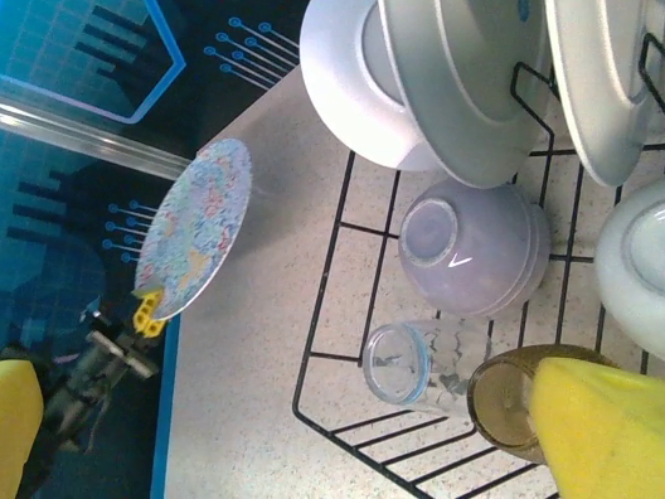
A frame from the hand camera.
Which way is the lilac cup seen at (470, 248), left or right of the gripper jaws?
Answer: right
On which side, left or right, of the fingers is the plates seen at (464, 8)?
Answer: right
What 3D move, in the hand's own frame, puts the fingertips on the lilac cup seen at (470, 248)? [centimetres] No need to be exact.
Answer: right: 13, down: 11, forward: 22
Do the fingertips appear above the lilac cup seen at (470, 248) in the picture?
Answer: No.
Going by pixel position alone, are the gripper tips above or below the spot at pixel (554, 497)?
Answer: Above.
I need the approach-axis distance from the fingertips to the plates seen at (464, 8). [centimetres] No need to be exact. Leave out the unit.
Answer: 24
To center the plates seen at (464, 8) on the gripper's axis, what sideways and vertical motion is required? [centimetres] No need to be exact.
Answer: right: 11, up: 5
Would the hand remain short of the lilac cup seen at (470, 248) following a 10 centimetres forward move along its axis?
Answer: Yes.
